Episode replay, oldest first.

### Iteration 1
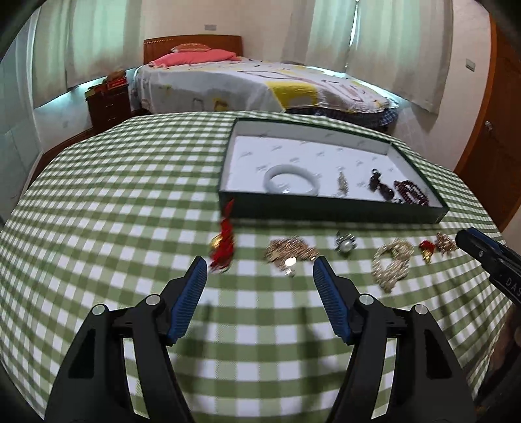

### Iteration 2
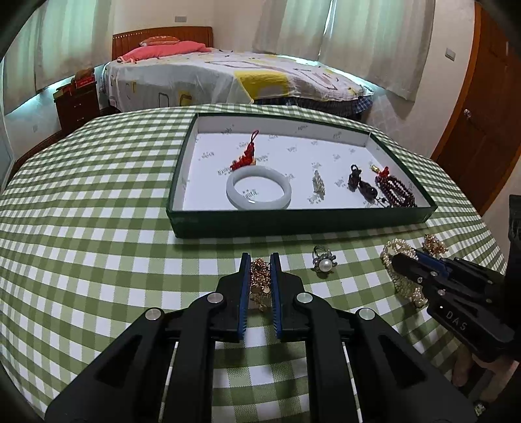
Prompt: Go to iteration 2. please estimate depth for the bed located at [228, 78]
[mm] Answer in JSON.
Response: {"answer_mm": 440}

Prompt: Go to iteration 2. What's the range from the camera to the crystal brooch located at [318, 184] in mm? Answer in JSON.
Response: {"answer_mm": 233}

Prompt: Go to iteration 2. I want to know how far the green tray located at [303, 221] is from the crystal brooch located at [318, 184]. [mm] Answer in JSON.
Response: {"answer_mm": 84}

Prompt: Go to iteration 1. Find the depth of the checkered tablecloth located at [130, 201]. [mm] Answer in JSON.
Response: {"answer_mm": 205}

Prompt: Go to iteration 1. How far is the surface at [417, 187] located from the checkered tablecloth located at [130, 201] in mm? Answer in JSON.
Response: {"answer_mm": 421}

